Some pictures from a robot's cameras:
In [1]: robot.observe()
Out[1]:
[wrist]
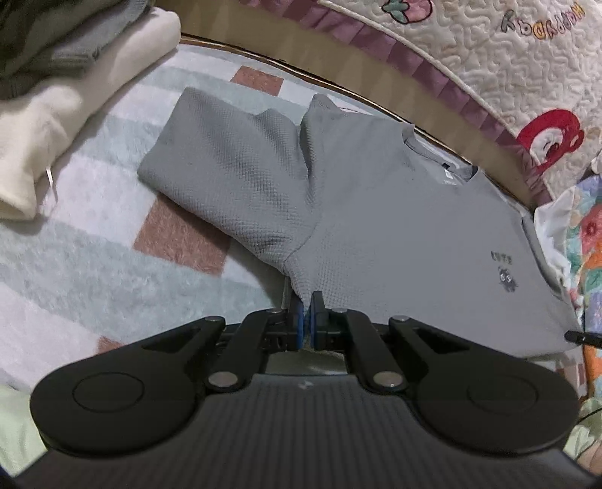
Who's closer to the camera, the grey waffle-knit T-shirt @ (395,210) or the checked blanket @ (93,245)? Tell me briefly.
Should be the checked blanket.

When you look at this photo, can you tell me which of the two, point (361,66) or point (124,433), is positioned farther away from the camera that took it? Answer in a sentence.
I'd go with point (361,66).

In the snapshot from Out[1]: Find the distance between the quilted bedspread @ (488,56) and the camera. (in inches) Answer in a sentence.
That's 13.3 inches.

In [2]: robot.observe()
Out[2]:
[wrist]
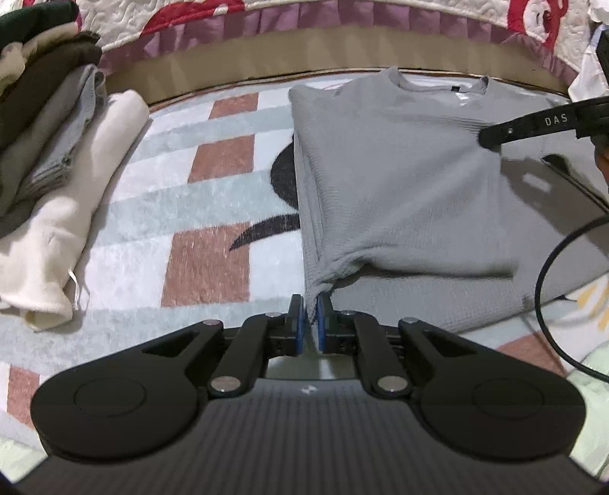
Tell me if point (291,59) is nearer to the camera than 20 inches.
Yes

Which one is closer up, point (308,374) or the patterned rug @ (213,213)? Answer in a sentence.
Point (308,374) is nearer the lens.

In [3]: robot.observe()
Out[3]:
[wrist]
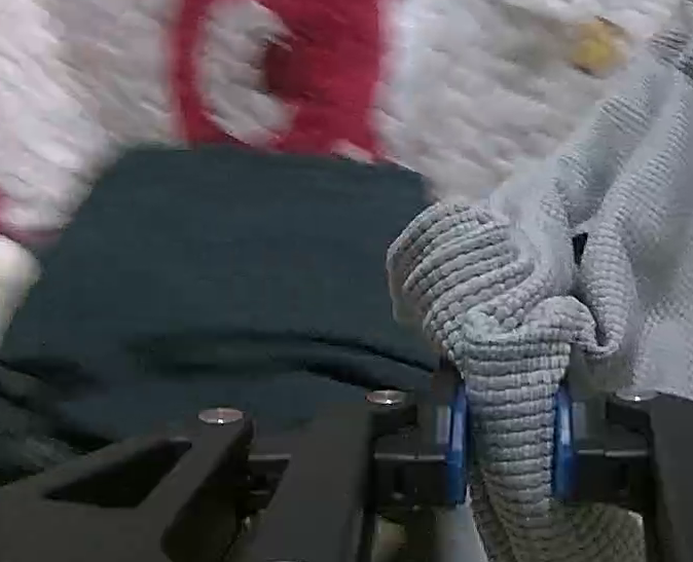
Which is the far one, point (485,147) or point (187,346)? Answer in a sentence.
That's point (485,147).

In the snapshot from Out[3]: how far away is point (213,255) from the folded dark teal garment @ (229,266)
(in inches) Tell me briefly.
~0.6 inches

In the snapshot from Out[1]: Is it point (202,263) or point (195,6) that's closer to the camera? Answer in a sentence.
That's point (202,263).

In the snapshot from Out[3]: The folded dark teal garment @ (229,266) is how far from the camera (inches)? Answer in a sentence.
The folded dark teal garment @ (229,266) sits about 14.5 inches away.

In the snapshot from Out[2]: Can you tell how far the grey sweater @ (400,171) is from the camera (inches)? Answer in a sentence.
The depth is 8.4 inches.

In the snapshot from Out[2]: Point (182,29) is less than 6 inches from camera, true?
No

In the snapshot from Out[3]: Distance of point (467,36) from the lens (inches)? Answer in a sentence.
It's 20.5 inches away.

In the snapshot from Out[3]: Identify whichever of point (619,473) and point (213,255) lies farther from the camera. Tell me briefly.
Point (213,255), I'd say.

